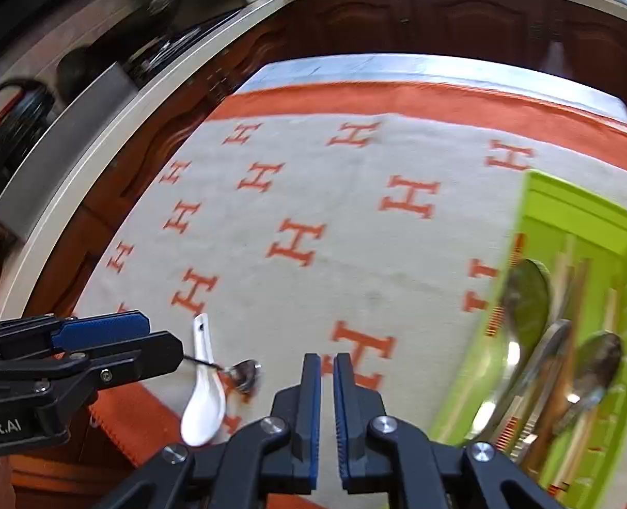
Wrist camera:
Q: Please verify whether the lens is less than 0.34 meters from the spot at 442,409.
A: Yes.
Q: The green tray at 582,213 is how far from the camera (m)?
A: 0.179 meters.
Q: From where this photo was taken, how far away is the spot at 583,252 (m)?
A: 0.185 meters.
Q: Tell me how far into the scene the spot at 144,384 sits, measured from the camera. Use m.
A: 0.256 meters.
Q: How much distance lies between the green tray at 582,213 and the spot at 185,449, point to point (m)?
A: 0.281 meters.
